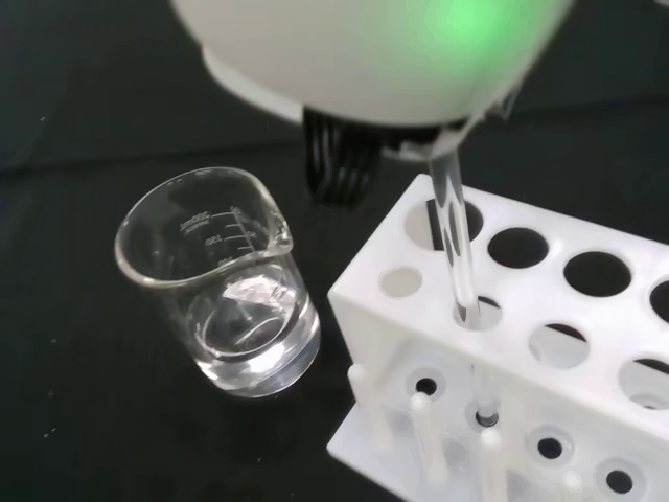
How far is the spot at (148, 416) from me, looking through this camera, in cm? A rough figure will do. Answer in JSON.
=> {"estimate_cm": 33}
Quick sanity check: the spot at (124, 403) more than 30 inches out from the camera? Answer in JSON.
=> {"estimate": false}
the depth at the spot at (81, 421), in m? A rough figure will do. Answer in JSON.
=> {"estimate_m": 0.33}
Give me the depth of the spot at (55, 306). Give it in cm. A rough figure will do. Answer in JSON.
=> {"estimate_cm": 39}
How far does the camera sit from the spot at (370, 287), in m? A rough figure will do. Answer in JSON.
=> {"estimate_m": 0.24}
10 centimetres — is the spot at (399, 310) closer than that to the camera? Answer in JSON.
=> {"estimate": false}
